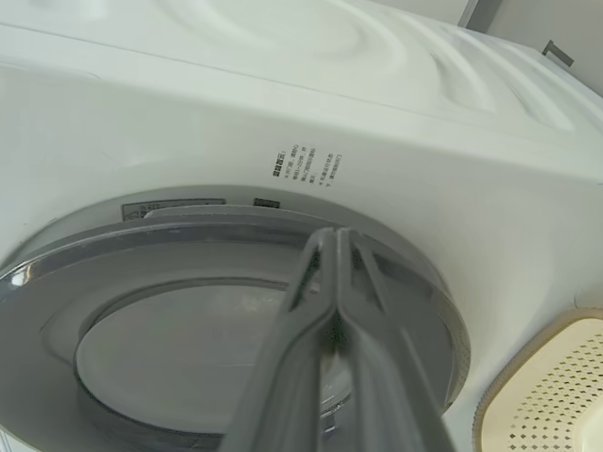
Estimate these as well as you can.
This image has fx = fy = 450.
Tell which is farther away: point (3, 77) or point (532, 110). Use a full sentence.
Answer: Between point (3, 77) and point (532, 110), the one lying at greater depth is point (532, 110).
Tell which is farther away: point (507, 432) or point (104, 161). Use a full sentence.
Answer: Between point (507, 432) and point (104, 161), the one lying at greater depth is point (507, 432).
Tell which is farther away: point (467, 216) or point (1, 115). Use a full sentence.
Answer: Between point (467, 216) and point (1, 115), the one lying at greater depth is point (467, 216).
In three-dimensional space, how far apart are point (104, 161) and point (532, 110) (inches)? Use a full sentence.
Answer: Measured in 3D, the distance from point (104, 161) to point (532, 110) is 14.7 inches.
